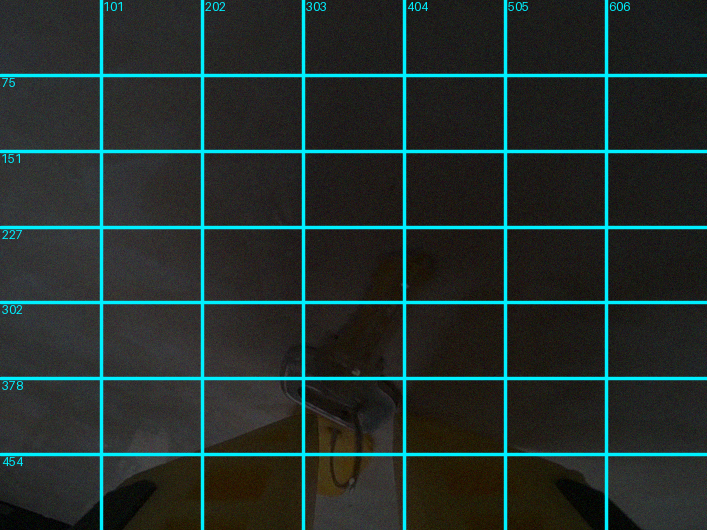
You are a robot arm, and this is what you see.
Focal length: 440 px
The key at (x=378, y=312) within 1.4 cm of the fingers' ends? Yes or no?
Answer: No.
